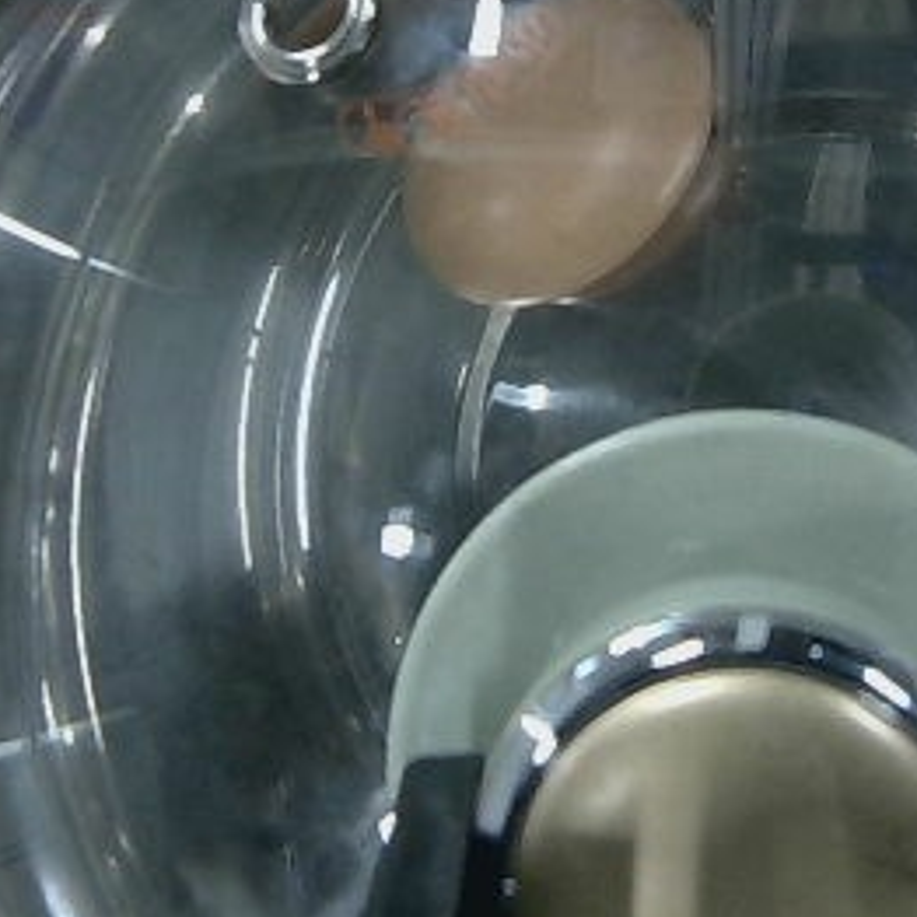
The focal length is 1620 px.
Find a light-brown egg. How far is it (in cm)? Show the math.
Location: (554, 148)
Opposite edges: (424, 257), (704, 37)
Apparent span = √((704 - 424)² + (257 - 37)²) = 356 px
Physical span ≈ 5.6 cm
Depth = focal length · physical span / apparent span = 1620 · 5.6 / 356 = 25.5 cm
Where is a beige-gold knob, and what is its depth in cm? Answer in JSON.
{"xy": [747, 869], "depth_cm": 12.7}
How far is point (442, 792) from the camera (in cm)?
14.6
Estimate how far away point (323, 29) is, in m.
0.213
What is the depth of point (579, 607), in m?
0.150
